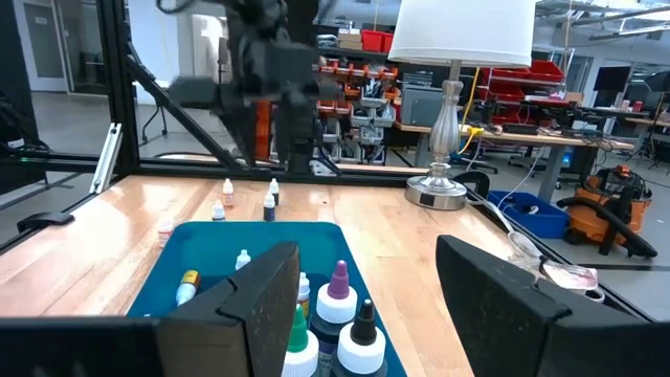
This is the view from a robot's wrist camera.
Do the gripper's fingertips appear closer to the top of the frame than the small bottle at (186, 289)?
Yes.
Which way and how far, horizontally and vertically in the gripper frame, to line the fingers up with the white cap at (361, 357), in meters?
To line the gripper up with the white cap at (361, 357) in its own frame, it should move 0.004 meters right and 0.099 meters down.
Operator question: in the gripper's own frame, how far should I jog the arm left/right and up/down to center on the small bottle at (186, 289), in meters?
It's 0.164 meters left and 0.164 meters down in the gripper's frame.
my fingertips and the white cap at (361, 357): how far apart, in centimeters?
The gap is 11.0 centimeters.
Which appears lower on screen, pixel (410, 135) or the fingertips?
In the camera image, the fingertips appear lower than pixel (410, 135).
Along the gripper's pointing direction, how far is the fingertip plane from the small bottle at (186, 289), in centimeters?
The small bottle at (186, 289) is 19.5 centimeters ahead.
